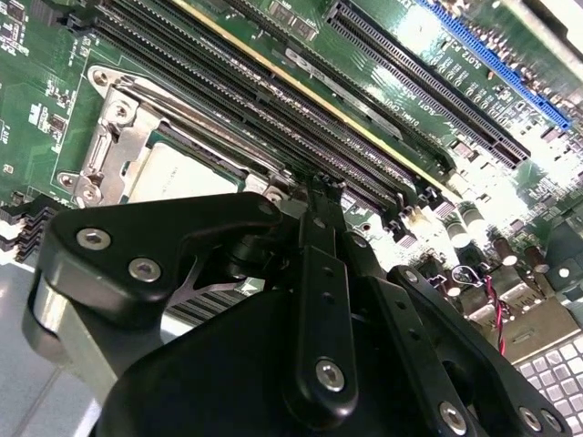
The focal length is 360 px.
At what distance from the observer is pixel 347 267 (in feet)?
0.376

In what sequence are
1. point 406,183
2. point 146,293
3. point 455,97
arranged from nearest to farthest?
point 146,293 < point 455,97 < point 406,183

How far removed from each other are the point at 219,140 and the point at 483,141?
100 mm

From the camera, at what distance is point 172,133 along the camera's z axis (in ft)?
0.471

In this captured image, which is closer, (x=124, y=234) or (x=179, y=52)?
(x=124, y=234)

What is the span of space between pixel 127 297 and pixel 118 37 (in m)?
0.099

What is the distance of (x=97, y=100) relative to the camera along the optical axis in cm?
14.2

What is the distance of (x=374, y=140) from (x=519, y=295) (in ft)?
0.342

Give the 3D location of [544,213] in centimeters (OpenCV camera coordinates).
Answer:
(11.1, -0.1, 15.6)

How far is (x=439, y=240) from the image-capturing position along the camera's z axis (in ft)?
0.557

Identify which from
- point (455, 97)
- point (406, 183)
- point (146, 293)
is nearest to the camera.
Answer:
point (146, 293)

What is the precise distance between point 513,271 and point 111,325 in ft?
0.546

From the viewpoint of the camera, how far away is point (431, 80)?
0.388 feet

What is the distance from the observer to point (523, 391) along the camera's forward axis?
0.280 feet

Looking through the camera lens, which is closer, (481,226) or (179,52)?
(179,52)

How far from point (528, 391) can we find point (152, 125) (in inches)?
5.70

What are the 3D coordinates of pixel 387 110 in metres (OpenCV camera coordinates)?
(0.036, -0.039, 0.134)

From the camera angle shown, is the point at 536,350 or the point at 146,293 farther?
the point at 536,350

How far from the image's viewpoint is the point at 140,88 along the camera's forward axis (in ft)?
0.443

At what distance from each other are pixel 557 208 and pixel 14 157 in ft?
0.791

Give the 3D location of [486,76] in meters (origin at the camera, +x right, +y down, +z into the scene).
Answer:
(0.069, -0.049, 0.125)

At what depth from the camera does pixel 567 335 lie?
0.147 metres

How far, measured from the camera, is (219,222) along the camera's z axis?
0.097 meters
